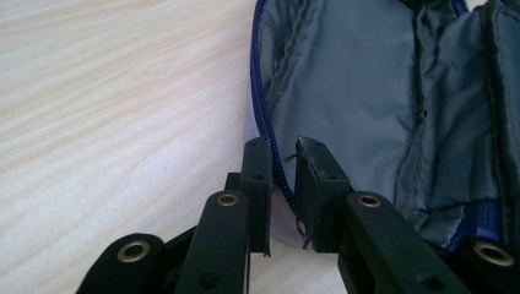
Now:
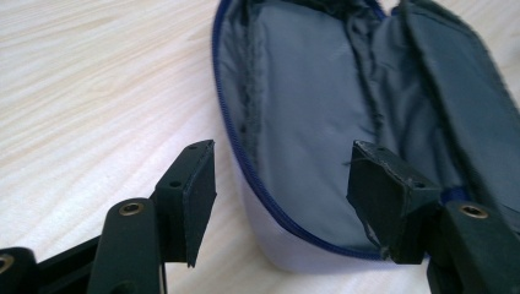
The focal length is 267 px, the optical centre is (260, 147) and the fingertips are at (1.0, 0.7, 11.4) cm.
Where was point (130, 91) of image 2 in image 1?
[188, 76]
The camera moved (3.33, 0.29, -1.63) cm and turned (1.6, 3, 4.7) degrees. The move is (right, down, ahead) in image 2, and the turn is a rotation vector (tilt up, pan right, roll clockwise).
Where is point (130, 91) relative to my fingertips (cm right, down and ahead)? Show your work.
Same point in image 1: (188, 76)
Lens distortion: small
With the camera's turn undone = (188, 76) rotated by (-1.6, -3, -4.7) degrees = (168, 90)
Disparity in x = 168 - 130 = 38 px
Pixels from centre = 168 - 260 = -92 px
Depth = (focal length · move right - pixels from centre · move ahead) / disparity = (267 · 3.33 - (-92) · (-1.63)) / 38 = (889.11 - 149.96) / 38 = 739.15 / 38 = 19.5 cm
Right of the camera = (x - centre x) · depth / focal length = (130 - 260) · 19.5 / 267 = -9.5 cm
Down from the camera = (y - centre y) · depth / focal length = (91 - 147) · 19.5 / 267 = -4.1 cm
Offset = (right, down, depth) - fingertips = (-9.5, -4.1, 19.5) - (1.0, 0.7, 11.4) = (-10.5, -4.8, 8.1) cm
If I closed now, would that point be between the fingertips? no
